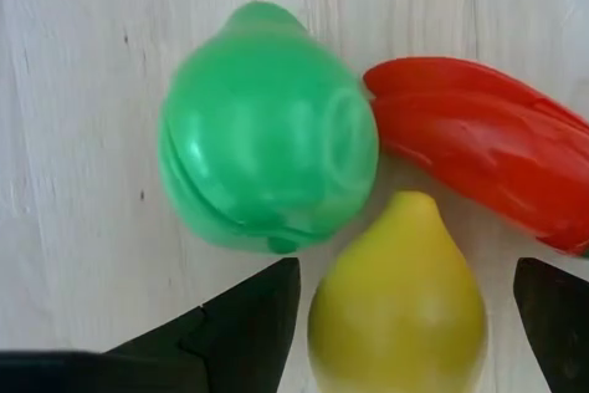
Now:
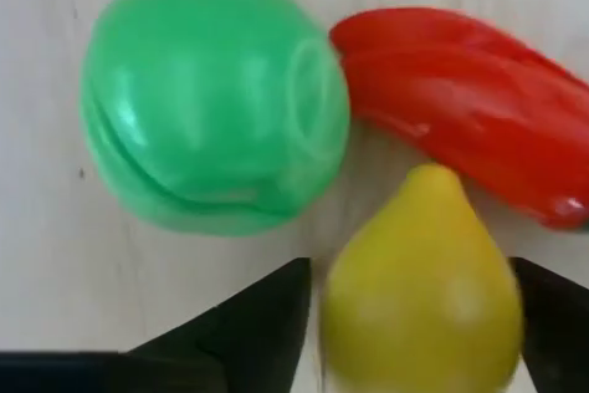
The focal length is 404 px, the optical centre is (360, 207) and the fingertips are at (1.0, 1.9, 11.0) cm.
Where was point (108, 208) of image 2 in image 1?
[166, 225]
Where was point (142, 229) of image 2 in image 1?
[195, 244]
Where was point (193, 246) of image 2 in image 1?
[237, 260]
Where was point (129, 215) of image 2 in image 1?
[187, 233]
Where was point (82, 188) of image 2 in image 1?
[144, 208]
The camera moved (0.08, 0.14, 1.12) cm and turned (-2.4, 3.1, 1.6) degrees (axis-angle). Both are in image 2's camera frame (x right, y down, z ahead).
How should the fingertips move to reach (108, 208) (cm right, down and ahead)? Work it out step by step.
Same point in image 1: (166, 225)
Lens distortion: small
With the camera's turn undone = (166, 225) rotated by (2.4, -3.1, -1.6) degrees = (139, 214)
Parallax in x = 139 − 108 = 31 px
Pixels from centre = 139 − 360 = -221 px
Depth = (focal length × move right − pixels from centre × move ahead) / parallax = (404 × 0.08 − (-221) × 1.12) / 31 = (32.32 − (-247.52)) / 31 = 279.84 / 31 = 9.0 cm
Right of the camera = (x − centre x) × depth / focal length = (108 − 360) × 9.0 / 404 = -5.6 cm
Down from the camera = (y − centre y) × depth / focal length = (208 − 207) × 9.0 / 404 = 0.0 cm
From the fingertips = (right, down, depth) − fingertips = (-5.6, 0.0, 9.0) − (1.0, 1.9, 11.0) = (-6.6, -1.9, -2.0) cm
Between the fingers? no
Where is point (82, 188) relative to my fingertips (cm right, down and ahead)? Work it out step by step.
Same point in image 1: (144, 208)
Lens distortion: small
With the camera's turn undone = (144, 208) rotated by (2.4, -3.1, -1.6) degrees = (115, 197)
Parallax in x = 115 − 82 = 33 px
Pixels from centre = 115 − 360 = -245 px
Depth = (focal length × move right − pixels from centre × move ahead) / parallax = (404 × 0.08 − (-245) × 1.12) / 33 = (32.32 − (-274.4)) / 33 = 306.72 / 33 = 9.3 cm
Right of the camera = (x − centre x) × depth / focal length = (82 − 360) × 9.3 / 404 = -6.4 cm
Down from the camera = (y − centre y) × depth / focal length = (188 − 207) × 9.3 / 404 = -0.4 cm
From the fingertips = (right, down, depth) − fingertips = (-6.4, -0.4, 9.3) − (1.0, 1.9, 11.0) = (-7.4, -2.3, -1.7) cm
Between the fingers? no
